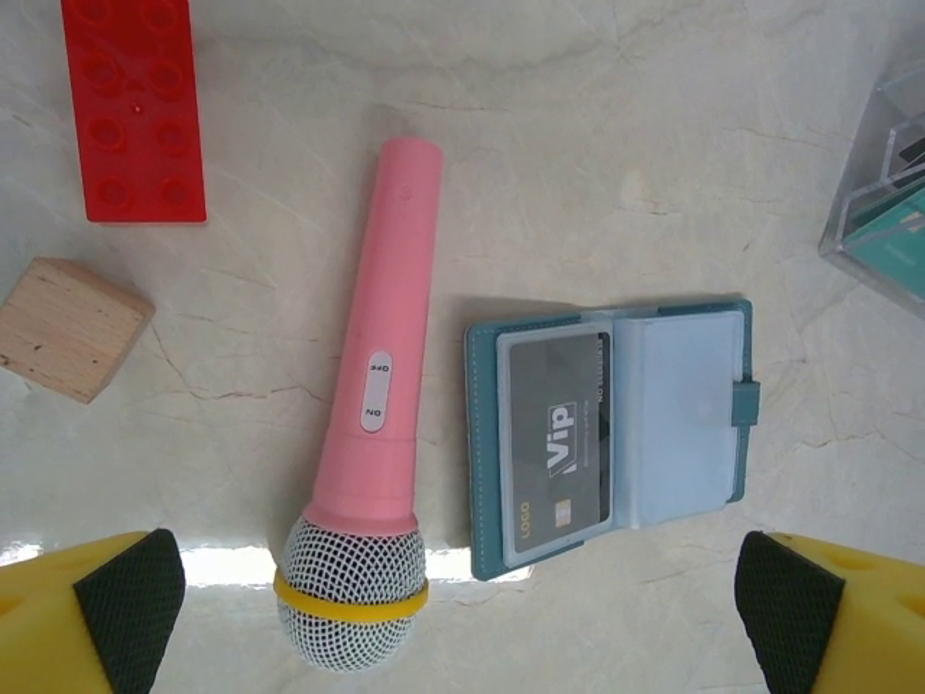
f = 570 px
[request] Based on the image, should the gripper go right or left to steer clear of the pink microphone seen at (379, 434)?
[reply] Right
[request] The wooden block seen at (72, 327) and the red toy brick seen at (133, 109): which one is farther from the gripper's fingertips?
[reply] The red toy brick
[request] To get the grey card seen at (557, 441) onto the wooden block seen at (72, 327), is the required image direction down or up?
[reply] Up
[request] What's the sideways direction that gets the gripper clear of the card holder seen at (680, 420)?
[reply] Left
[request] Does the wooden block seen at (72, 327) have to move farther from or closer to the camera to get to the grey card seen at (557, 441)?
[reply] Farther
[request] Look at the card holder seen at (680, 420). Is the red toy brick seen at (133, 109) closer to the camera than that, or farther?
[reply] Closer
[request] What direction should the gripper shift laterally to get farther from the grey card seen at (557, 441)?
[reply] Left
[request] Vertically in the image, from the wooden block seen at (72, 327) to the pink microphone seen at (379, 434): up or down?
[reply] Down
